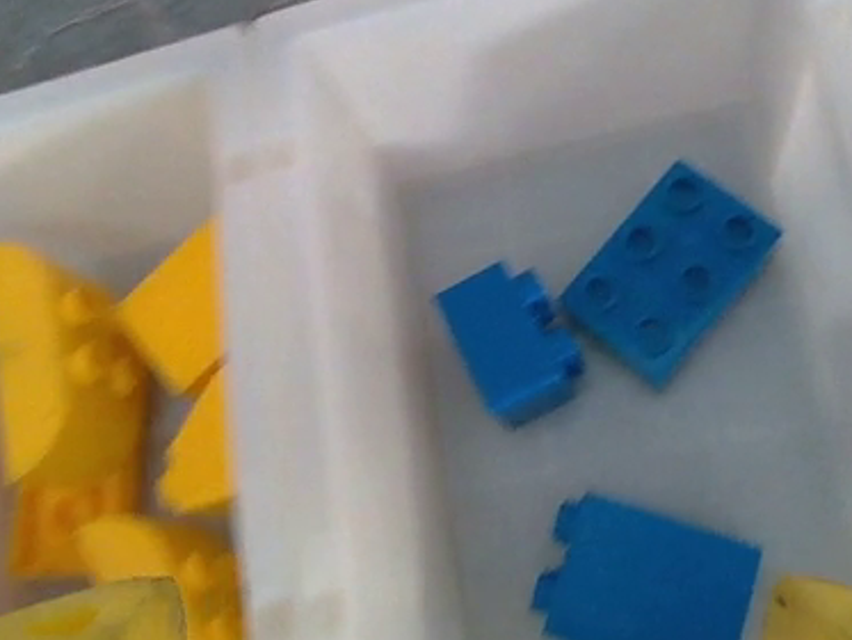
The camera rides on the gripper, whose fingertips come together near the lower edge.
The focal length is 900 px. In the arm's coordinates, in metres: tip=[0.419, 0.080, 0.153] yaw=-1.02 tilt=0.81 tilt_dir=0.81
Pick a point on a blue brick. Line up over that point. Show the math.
Blue brick: at (524, 362)
Where the gripper would land: (598, 600)
Offset right in the picture ≈ -0.015 m
Offset up in the picture ≈ 0.052 m
Picture right, in the arm's axes = (cos(yaw), sin(yaw)) = (cos(-1.02), sin(-1.02)) = (0.523, -0.852)
Picture up, in the arm's axes = (-sin(yaw), cos(yaw)) = (0.852, 0.523)
Move = offset right × picture right + offset up × picture up = -0.015 × (0.523, -0.852) + 0.052 × (0.852, 0.523) = (0.036, 0.040) m
Goal = tip + move = (0.419, 0.080) + (0.036, 0.040) = (0.455, 0.120) m
Distance to move = √(0.036² + 0.040²) = 0.054 m
Already lined up (within 0.02 m)? 0.054 ≥ 0.02, so no
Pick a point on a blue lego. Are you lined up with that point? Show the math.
Blue lego: at (686, 252)
Where the gripper would land: (598, 600)
Offset right in the picture ≈ 0.023 m
Offset up in the picture ≈ 0.080 m
Picture right, in the arm's axes = (cos(yaw), sin(yaw)) = (cos(-1.02), sin(-1.02)) = (0.523, -0.852)
Picture up, in the arm's axes = (-sin(yaw), cos(yaw)) = (0.852, 0.523)
Move = offset right × picture right + offset up × picture up = 0.023 × (0.523, -0.852) + 0.080 × (0.852, 0.523) = (0.080, 0.022) m
Goal = tip + move = (0.419, 0.080) + (0.080, 0.022) = (0.499, 0.102) m
Distance to move = √(0.080² + 0.022²) = 0.083 m
Lined up (within 0.02 m)? 0.083 ≥ 0.02, so no
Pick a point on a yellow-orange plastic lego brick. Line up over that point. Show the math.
Yellow-orange plastic lego brick: at (67, 373)
Where the gripper would land: (598, 600)
Offset right in the picture ≈ -0.124 m
Offset up in the picture ≈ 0.053 m
Picture right, in the arm's axes = (cos(yaw), sin(yaw)) = (cos(-1.02), sin(-1.02)) = (0.523, -0.852)
Picture up, in the arm's axes = (-sin(yaw), cos(yaw)) = (0.852, 0.523)
Move = offset right × picture right + offset up × picture up = -0.124 × (0.523, -0.852) + 0.053 × (0.852, 0.523) = (-0.020, 0.133) m
Goal = tip + move = (0.419, 0.080) + (-0.020, 0.133) = (0.399, 0.213) m
Distance to move = √((-0.020)² + 0.133²) = 0.134 m
Already lined up (within 0.02 m)? 0.134 ≥ 0.02, so no
